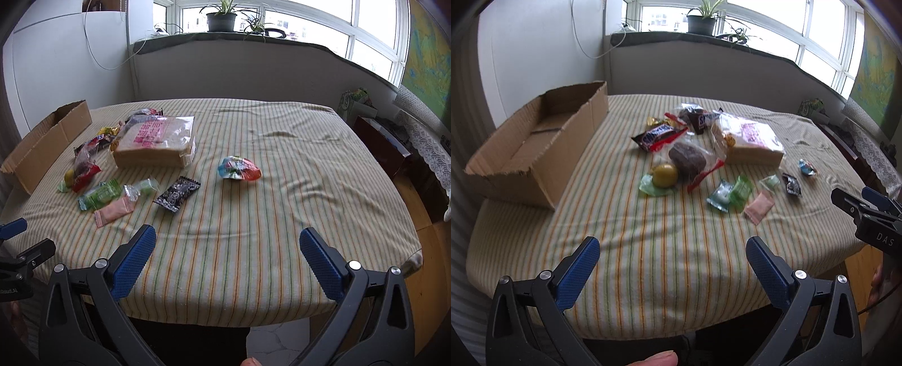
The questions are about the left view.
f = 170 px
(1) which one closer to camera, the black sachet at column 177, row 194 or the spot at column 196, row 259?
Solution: the spot at column 196, row 259
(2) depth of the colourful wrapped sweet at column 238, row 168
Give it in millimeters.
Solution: 189 mm
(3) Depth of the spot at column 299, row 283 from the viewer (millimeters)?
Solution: 117 mm
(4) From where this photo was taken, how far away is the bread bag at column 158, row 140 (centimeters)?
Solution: 20.0 cm
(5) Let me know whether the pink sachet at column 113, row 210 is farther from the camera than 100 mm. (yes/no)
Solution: yes
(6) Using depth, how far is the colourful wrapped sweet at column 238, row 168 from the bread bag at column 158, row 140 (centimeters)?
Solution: 10.4 cm
